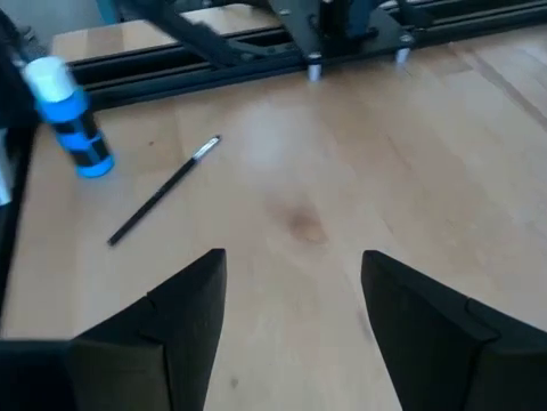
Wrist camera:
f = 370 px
[request] Measure how far the surface at (335, 71) and the skinny paintbrush seen at (162, 191) are from each other.
[reply] 23.8 cm
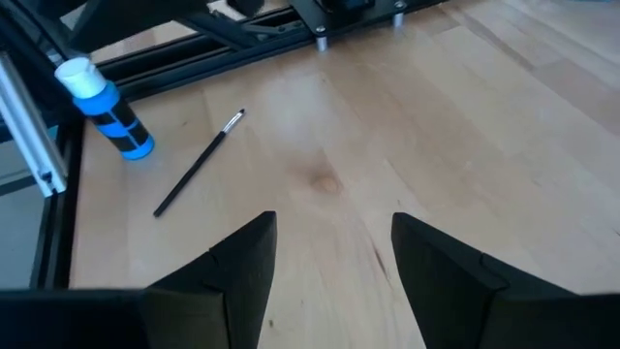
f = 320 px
[request] Measure how far the blue bottle seen at (107, 110) and the brush seen at (199, 162) are from each other.
[reply] 8.8 cm
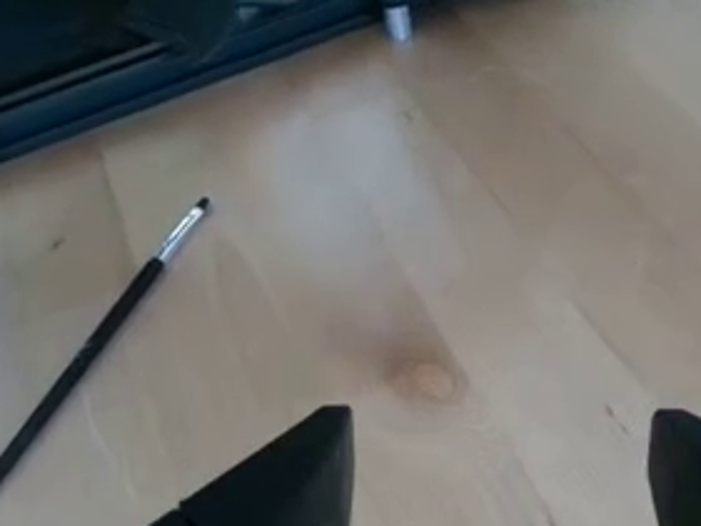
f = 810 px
[request] Measure how far the surface at (195, 482) and the surface at (657, 230) are from each other.
[reply] 18.9 cm
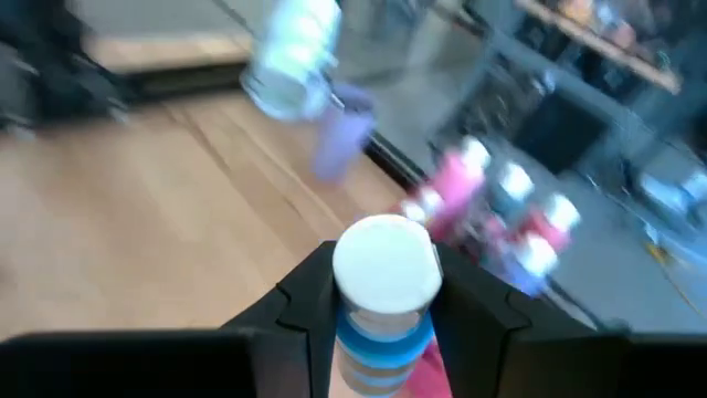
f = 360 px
[request] Measure how far the blue bottle seen at (380, 331) and the surface at (433, 252) are from each other.
[reply] 2.4 cm
